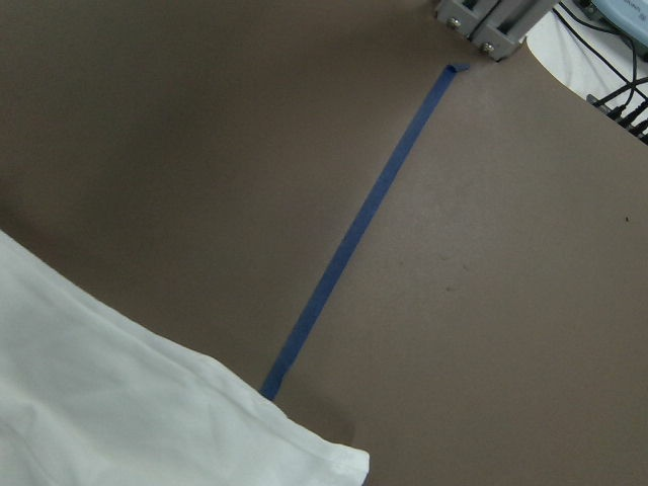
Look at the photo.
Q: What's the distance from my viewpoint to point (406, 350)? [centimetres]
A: 29.4 centimetres
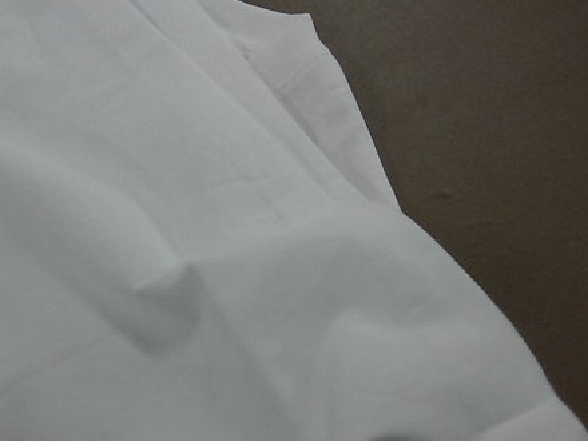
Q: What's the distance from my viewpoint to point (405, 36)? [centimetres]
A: 27.9 centimetres
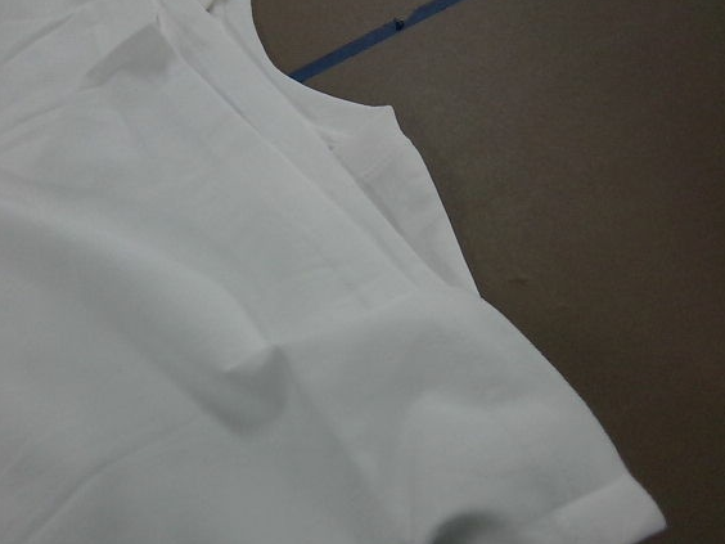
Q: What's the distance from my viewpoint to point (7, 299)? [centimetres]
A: 29.7 centimetres
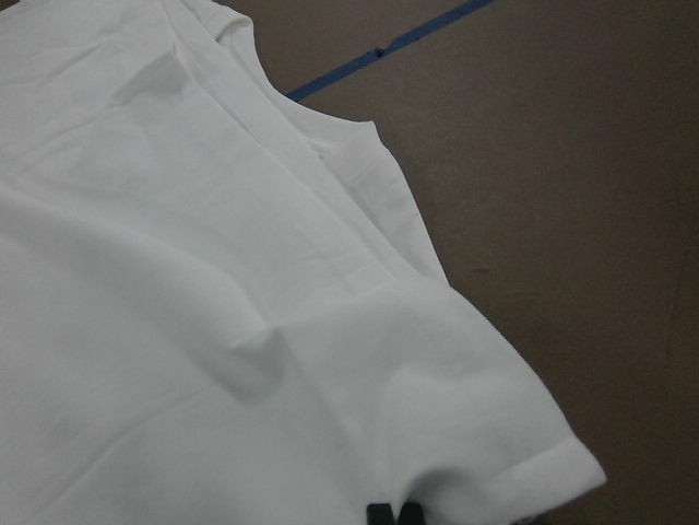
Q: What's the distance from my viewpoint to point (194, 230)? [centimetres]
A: 27.8 centimetres
